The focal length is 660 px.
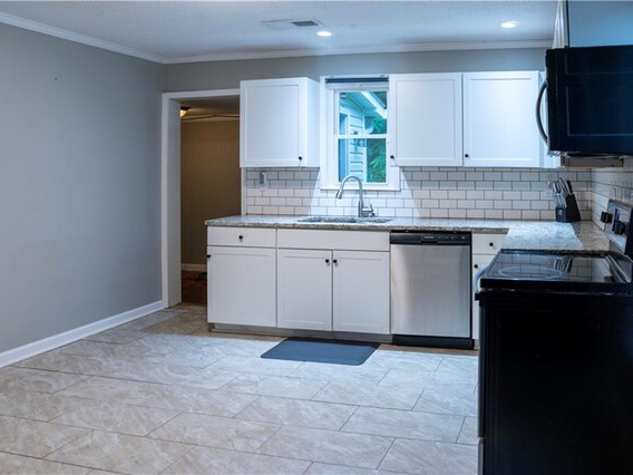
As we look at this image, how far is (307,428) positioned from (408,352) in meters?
1.56

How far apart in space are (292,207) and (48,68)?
2196 mm

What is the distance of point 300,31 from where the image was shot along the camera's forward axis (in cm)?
485

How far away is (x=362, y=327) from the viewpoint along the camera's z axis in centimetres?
486

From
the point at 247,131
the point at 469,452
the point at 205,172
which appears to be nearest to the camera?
the point at 469,452

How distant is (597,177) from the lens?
444 cm

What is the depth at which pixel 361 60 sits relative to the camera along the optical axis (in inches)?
215

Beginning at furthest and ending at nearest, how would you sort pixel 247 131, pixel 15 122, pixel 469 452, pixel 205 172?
1. pixel 205 172
2. pixel 247 131
3. pixel 15 122
4. pixel 469 452

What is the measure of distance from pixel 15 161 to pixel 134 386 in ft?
5.72

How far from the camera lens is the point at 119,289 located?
5482mm

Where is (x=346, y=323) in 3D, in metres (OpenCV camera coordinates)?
(0.22, 0.64, 4.89)

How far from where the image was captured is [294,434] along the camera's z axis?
3.12 meters

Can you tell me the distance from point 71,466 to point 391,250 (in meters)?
2.66

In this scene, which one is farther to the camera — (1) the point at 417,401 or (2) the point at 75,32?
(2) the point at 75,32

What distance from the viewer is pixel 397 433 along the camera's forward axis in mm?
3120

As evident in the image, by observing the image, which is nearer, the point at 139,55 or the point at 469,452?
the point at 469,452

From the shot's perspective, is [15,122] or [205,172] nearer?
[15,122]

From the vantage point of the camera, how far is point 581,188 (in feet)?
16.6

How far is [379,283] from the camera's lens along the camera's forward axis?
479cm

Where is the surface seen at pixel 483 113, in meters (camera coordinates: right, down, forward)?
(1.23, -0.92, 4.89)

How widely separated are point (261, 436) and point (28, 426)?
3.77ft

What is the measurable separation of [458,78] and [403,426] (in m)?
2.79

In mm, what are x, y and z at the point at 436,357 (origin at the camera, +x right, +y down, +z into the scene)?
(809, 809, 4466)
